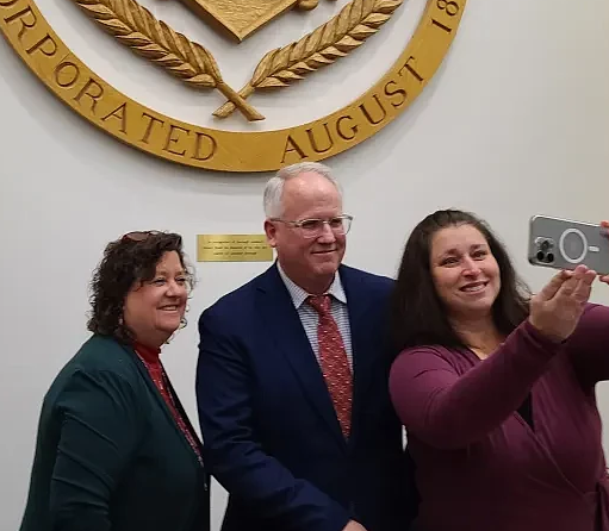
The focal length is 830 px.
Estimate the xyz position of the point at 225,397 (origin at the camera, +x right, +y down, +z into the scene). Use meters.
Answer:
(-0.13, 0.22, 1.36)

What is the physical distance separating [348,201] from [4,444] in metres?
1.03

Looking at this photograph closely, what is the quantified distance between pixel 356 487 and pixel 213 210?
91 centimetres

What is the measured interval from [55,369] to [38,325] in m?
0.11

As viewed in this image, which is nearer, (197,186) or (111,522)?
(111,522)

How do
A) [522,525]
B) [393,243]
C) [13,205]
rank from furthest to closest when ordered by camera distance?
[393,243]
[13,205]
[522,525]

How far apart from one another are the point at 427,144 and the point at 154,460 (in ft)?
4.29

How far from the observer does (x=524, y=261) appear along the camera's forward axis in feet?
7.87

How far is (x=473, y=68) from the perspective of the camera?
7.80 ft

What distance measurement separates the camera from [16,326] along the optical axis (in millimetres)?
1893

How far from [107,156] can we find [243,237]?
386mm

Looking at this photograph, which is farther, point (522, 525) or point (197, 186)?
point (197, 186)

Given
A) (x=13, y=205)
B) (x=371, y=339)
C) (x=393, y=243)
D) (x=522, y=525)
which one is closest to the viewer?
(x=522, y=525)

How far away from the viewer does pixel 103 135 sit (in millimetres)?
1991

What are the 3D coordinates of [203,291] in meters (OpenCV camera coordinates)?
(-0.25, 0.06, 2.07)

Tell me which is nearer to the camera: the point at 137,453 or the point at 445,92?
the point at 137,453

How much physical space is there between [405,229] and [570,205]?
55 centimetres

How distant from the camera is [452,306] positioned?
1.32 meters

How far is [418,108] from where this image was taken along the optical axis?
2307 mm

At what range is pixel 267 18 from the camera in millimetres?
2134

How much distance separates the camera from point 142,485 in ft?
4.31

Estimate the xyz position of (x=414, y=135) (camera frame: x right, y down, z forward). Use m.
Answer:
(0.30, -0.36, 2.29)

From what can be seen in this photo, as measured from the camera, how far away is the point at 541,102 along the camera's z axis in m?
2.44
